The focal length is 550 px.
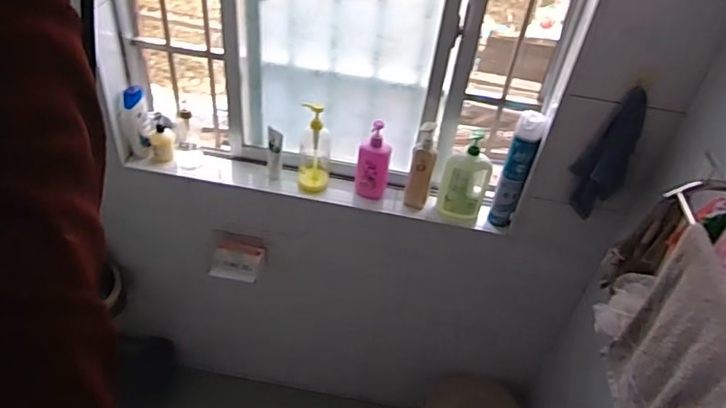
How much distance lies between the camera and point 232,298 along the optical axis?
1988 mm

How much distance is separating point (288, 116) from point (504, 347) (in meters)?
1.01

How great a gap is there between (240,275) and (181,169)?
0.37 m

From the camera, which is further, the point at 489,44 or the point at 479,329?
the point at 489,44

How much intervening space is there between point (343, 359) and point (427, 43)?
1176 millimetres

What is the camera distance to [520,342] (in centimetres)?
173.4

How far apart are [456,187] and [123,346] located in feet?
4.46

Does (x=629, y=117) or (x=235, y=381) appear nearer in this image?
(x=629, y=117)

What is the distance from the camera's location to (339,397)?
79.99 inches

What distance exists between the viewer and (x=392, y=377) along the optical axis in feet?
6.42

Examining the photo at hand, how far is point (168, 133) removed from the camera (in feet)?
5.29

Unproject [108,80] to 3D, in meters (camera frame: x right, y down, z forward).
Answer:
(-0.684, -0.331, 1.468)

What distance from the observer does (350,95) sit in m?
1.52

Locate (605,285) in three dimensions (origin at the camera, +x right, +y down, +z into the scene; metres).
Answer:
(0.578, 0.194, 1.301)

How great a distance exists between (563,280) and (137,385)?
1535mm

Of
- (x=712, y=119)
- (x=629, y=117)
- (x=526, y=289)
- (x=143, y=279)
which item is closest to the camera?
(x=712, y=119)

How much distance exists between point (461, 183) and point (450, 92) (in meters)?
0.25

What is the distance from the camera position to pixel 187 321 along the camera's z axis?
2.02 metres

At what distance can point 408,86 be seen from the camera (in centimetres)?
148.6

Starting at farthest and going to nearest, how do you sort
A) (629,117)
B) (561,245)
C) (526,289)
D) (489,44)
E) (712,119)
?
(489,44) > (526,289) > (561,245) > (629,117) > (712,119)

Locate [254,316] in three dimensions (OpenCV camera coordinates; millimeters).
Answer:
(-396, 412, 1999)

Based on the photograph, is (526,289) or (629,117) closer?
(629,117)

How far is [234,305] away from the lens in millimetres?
1987
